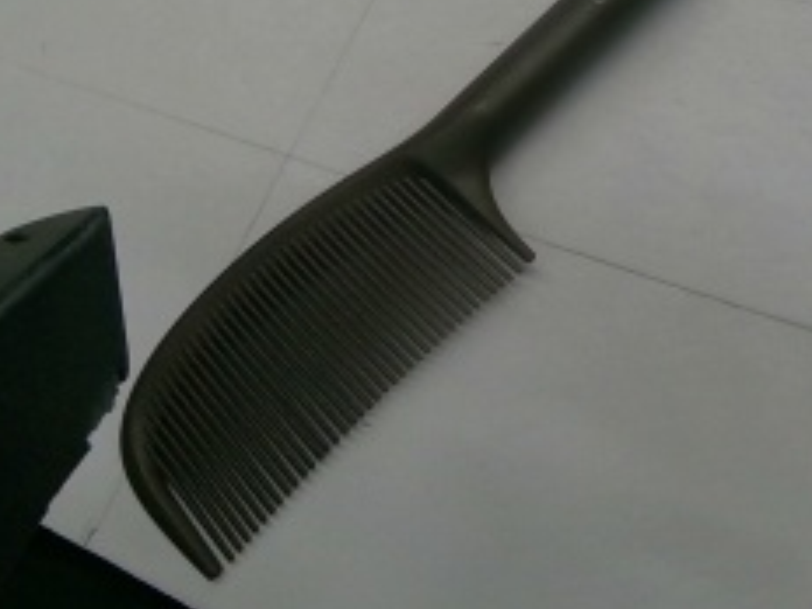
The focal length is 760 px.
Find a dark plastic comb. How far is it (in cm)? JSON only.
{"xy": [358, 281], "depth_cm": 19.0}
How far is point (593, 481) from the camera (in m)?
0.171
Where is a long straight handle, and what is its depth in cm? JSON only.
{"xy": [477, 124], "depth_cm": 19.7}
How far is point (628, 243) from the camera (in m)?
0.192
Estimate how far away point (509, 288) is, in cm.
19.1
